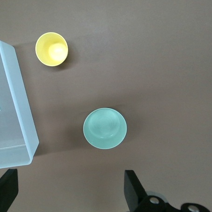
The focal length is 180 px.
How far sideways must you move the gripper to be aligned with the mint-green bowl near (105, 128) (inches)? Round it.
right: 3in

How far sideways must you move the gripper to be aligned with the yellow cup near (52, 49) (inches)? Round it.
left: 3in

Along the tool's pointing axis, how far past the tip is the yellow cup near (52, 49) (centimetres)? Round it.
35cm

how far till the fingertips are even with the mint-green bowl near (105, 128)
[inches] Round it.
15in

